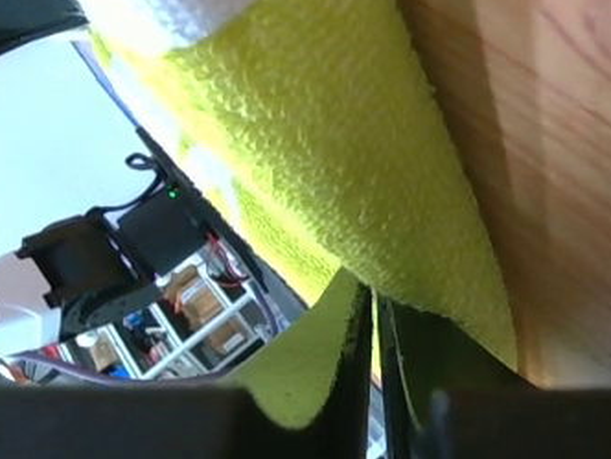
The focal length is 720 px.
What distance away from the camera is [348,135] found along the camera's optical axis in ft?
0.26

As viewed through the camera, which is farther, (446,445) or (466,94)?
(466,94)

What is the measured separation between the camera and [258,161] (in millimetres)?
84

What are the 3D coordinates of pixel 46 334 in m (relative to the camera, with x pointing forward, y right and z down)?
(0.567, -0.193, 0.078)

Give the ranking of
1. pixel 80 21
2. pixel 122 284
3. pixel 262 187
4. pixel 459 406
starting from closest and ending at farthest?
pixel 459 406
pixel 262 187
pixel 80 21
pixel 122 284

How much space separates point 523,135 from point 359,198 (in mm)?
23

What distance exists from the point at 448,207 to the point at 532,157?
0.02m

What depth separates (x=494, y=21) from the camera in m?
0.06

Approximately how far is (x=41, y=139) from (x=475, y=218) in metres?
0.84

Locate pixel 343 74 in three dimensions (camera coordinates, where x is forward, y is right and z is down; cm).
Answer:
(7.5, 0.4, -1.6)

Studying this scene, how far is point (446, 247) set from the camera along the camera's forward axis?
96 millimetres

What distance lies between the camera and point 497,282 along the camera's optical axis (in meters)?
0.11

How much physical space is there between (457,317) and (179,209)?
0.52 metres

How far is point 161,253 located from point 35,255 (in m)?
0.09

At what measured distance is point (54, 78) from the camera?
83.0 centimetres

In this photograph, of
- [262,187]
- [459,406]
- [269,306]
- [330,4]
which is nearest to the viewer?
[459,406]

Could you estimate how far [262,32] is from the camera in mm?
70

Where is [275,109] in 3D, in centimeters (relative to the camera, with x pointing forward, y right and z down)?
(7.6, -0.3, -1.3)

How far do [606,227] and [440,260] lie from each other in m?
0.03

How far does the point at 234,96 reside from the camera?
0.245ft

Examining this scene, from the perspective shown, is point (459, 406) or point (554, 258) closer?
point (459, 406)

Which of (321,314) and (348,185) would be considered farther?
(321,314)

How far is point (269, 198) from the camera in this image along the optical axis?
9.3 cm
